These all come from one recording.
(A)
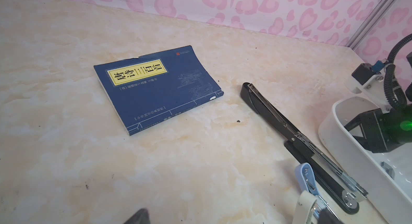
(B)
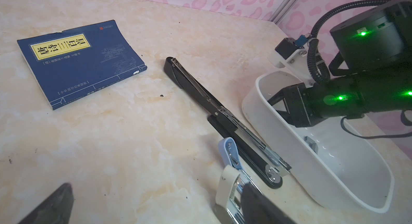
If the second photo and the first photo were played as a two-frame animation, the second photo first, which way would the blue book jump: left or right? Right.
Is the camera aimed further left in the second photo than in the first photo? No.
